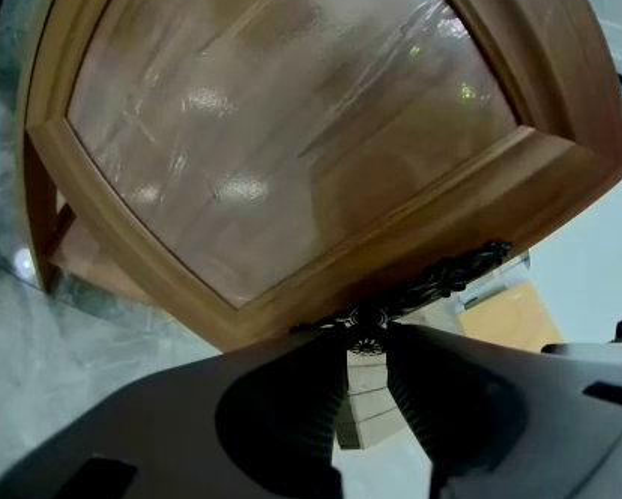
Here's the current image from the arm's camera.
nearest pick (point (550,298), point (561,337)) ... point (561,337)
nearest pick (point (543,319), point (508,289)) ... point (543,319)
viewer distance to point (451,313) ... 6 ft
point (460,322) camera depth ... 6 ft
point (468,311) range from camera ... 6 ft
